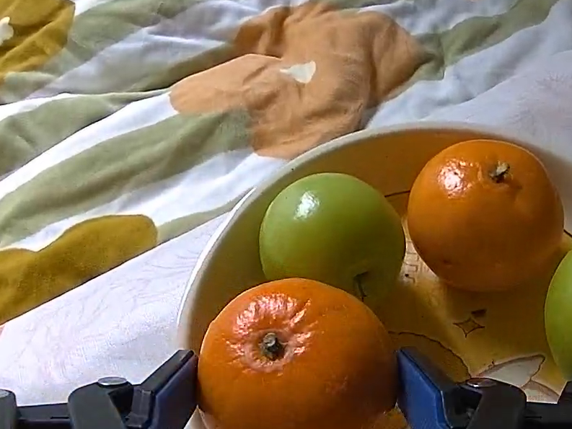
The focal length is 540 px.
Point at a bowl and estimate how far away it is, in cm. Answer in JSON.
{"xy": [476, 335], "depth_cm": 20.2}
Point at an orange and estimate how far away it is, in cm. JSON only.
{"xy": [296, 364], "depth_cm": 12.6}
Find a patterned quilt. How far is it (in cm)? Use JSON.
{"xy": [59, 120], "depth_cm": 58.8}
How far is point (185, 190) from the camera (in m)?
0.503
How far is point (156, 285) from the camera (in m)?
0.249
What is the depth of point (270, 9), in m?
0.650
